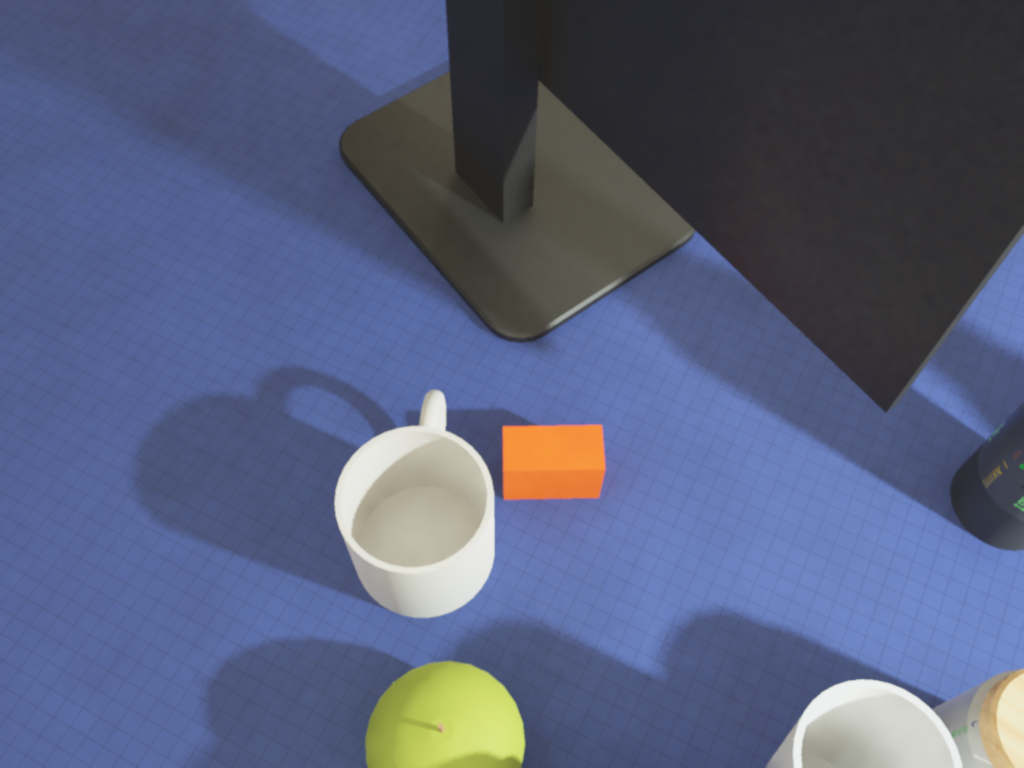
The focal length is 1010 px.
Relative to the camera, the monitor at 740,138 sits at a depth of 46.0 centimeters.
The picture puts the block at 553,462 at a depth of 55.6 centimeters.
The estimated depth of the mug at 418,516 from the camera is 57.9 centimeters.
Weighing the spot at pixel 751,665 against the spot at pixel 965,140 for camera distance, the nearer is the spot at pixel 965,140.
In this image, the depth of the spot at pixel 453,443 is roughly 52.5 centimeters.
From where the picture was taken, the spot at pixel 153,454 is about 60.1 centimeters away.
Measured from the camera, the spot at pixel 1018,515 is 54.1 centimeters away.
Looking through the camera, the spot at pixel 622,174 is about 69.5 centimeters away.
